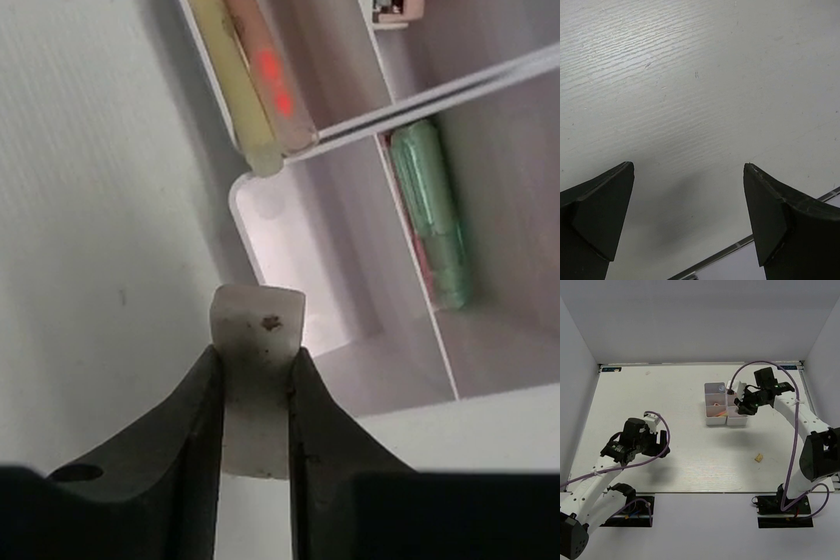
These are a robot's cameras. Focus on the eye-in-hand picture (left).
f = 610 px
10 cm — is the spot at pixel [445, 73] closer than that to the camera?
A: Yes B: No
B
How far does the spot at pixel [459, 208] sit from the pale block at [258, 328]?
A: 46 cm B: 28 cm C: 16 cm
C
Using depth, how far is the spot at pixel [347, 239] from the green tube at [432, 208]? I need it in cm. Round it.
4 cm
